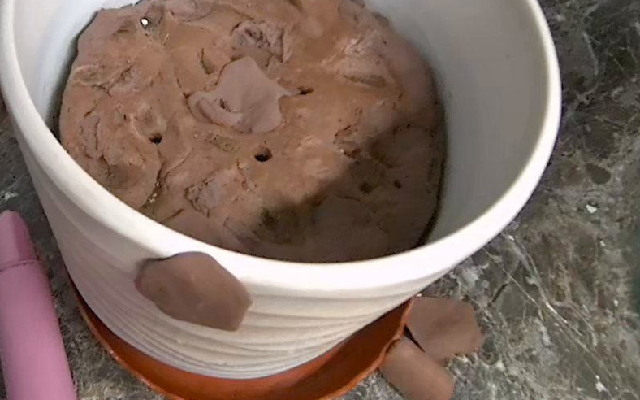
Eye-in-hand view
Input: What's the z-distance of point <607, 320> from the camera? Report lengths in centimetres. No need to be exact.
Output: about 40 centimetres
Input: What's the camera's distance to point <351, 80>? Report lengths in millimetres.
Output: about 280 millimetres
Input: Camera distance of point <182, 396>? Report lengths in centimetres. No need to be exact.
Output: about 27 centimetres
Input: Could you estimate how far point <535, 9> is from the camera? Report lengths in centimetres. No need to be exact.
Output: about 23 centimetres
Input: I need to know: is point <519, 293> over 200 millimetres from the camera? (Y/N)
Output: Y
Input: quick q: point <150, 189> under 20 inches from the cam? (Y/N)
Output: Y
